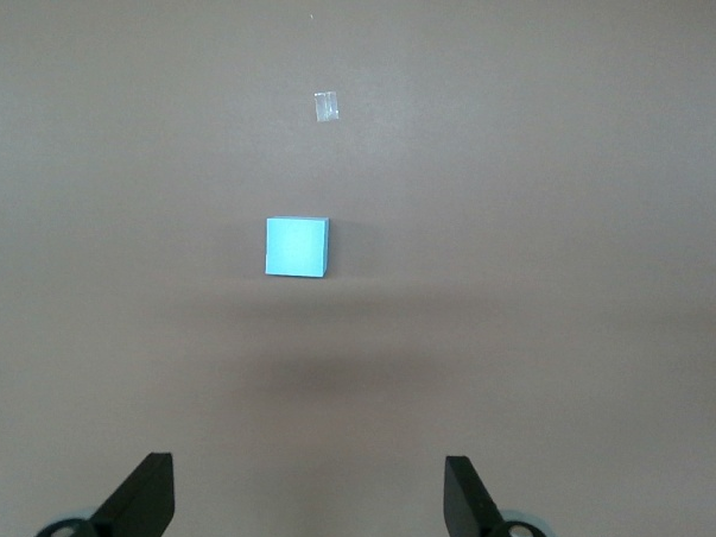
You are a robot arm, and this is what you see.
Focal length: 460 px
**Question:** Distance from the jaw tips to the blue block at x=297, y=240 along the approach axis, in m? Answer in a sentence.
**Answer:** The approach depth from the fingertips to the blue block at x=297, y=240 is about 0.334m.

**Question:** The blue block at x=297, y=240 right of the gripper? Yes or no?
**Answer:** No.

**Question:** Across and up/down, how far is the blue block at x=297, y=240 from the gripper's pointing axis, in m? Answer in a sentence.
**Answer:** To line the gripper up with the blue block at x=297, y=240 in its own frame, it should move 0.035m left and 0.086m up.

